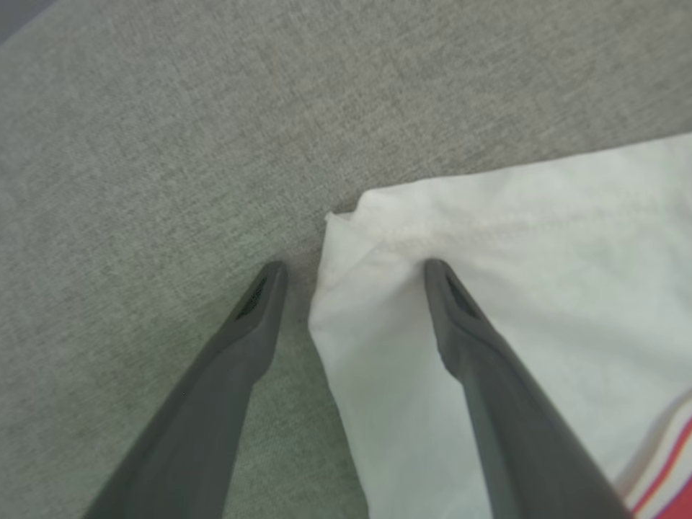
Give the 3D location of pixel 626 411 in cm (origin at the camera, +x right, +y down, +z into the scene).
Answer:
(7.6, 4.1, 9.5)

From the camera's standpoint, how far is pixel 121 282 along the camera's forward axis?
9.5 centimetres

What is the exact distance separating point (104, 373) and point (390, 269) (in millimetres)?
85

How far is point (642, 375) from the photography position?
0.308ft

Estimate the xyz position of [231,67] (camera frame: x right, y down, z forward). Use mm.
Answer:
(-30, -51, 90)

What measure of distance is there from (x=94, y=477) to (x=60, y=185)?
85 mm

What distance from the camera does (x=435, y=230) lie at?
0.314ft

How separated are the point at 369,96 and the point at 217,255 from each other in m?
0.057

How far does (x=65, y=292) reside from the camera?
9.6 cm

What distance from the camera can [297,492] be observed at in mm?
100

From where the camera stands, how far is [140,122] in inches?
3.62

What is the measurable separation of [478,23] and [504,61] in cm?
1.2

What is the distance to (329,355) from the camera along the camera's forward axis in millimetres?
98

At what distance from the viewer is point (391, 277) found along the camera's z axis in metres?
0.097

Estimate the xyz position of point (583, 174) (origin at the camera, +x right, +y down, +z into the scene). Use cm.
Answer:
(6.0, -2.2, 8.8)

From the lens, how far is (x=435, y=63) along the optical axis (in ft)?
0.288

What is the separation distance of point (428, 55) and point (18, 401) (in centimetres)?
15.1

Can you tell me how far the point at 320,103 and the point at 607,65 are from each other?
74 millimetres
